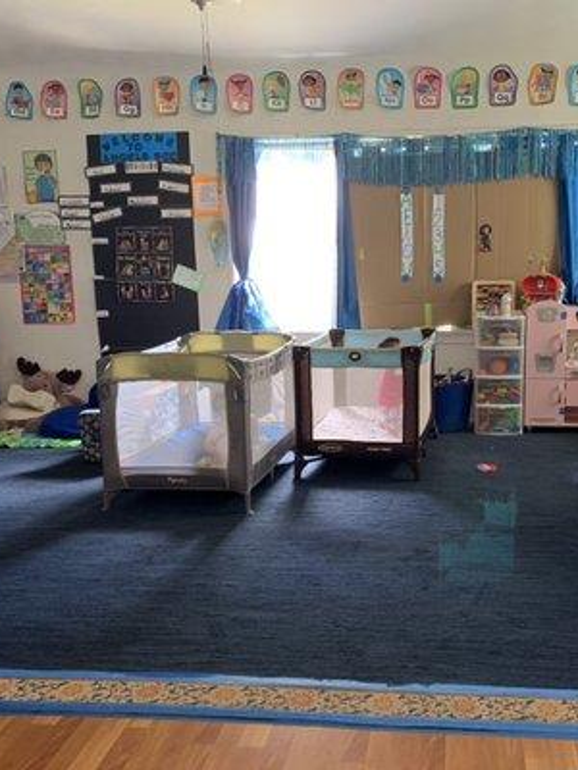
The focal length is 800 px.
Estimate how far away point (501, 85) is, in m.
5.176
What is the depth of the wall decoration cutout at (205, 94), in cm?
533.2
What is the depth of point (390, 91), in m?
5.227
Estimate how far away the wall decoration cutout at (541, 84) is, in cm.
514.1
